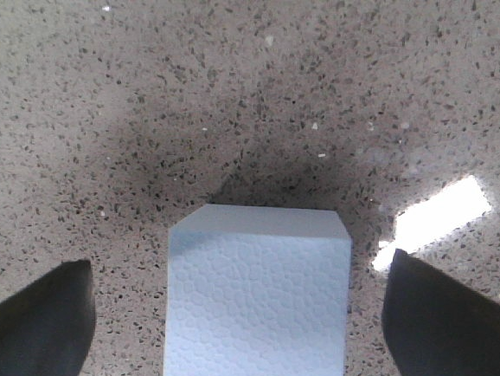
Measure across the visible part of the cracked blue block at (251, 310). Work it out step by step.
Physical size ≈ 5.7 cm
Edges: (168, 306), (345, 315)
Apparent size = √((345 - 168)² + (315 - 306)²) = 177 px
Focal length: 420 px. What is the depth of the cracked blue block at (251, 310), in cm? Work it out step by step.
Depth = focal length · physical size / apparent size = 420 · 5.7 / 177 = 13.5 cm
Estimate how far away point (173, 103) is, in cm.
19.8
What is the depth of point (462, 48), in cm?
17.8
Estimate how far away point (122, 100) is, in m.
0.201
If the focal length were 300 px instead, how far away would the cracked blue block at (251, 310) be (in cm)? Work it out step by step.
Depth = focal length · physical size / apparent size = 300 · 5.7 / 177 = 9.7 cm
